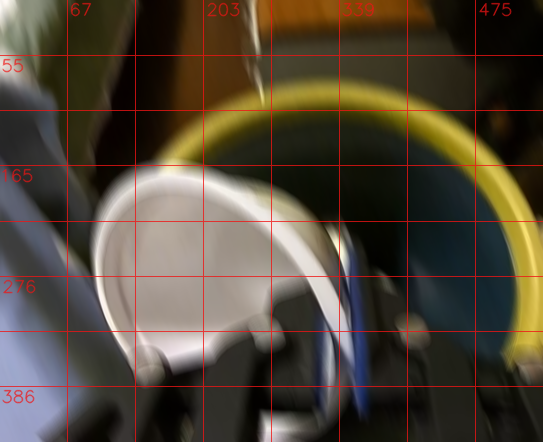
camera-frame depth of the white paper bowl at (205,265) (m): 0.14
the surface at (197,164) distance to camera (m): 0.23
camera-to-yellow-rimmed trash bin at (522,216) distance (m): 0.18
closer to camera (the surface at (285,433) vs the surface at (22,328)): surface at (285,433)
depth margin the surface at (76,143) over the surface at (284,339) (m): 0.66
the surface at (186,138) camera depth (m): 0.22
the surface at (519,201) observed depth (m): 0.19
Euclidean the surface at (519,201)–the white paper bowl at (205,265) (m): 0.18
